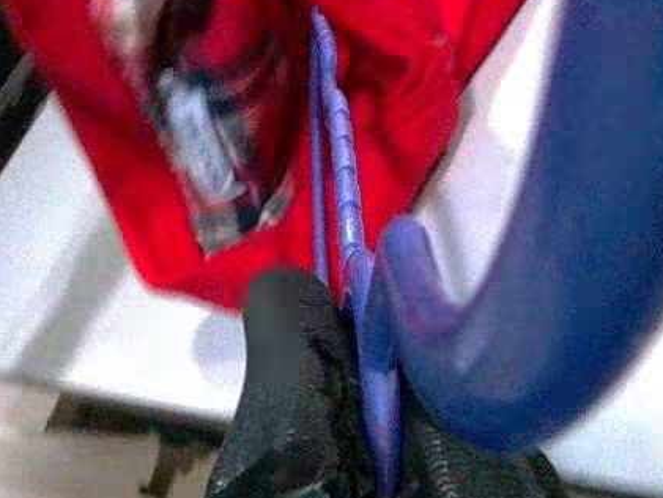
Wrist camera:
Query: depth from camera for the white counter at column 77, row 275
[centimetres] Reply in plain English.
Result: 39.0 cm from the camera.
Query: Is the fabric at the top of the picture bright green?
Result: No, it's red.
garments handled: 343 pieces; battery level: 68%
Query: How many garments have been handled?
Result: 343 pieces have been handled.
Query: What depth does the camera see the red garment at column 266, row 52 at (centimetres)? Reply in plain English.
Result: About 24.6 cm.
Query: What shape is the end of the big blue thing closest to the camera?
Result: Curved like a hook
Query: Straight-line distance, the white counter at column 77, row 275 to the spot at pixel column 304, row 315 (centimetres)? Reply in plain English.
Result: Looks like 35.0 cm.
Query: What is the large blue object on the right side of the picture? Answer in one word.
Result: Hanger
